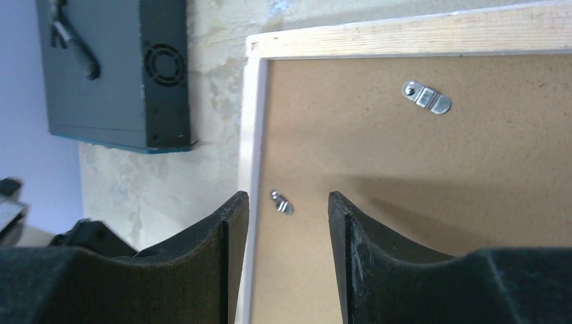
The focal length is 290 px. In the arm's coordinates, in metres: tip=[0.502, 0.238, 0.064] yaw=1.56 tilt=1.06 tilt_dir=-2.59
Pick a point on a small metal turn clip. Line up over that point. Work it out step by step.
Small metal turn clip: pixel (281, 202)
Where the gripper would land: (333, 189)
Gap right in the picture ≈ -0.043 m
Gap up in the picture ≈ -0.012 m
Picture right, in the arm's axes = (cos(yaw), sin(yaw)) = (cos(1.56), sin(1.56)) = (0.011, 1.000)
Picture up, in the arm's axes = (-sin(yaw), cos(yaw)) = (-1.000, 0.011)
Move = gap right · picture right + gap up · picture up = -0.043 · (0.011, 1.000) + (-0.012) · (-1.000, 0.011) = (0.012, -0.043) m
Goal = tip + move = (0.502, 0.238) + (0.012, -0.043) = (0.514, 0.195) m
Distance to move = √(0.012² + (-0.043)²) = 0.045 m
Lined up before moving (within 0.02 m)? 0.045 ≥ 0.02, so no
